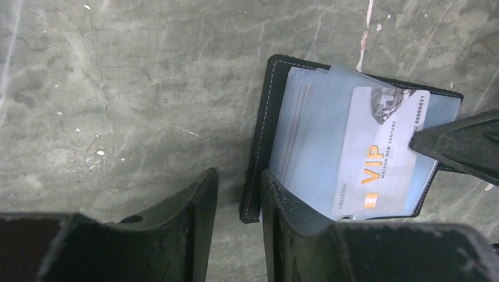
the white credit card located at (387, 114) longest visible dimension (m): 0.088
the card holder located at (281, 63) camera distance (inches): 5.5
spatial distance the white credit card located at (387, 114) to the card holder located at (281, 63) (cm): 7.5
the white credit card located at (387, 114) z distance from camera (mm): 157
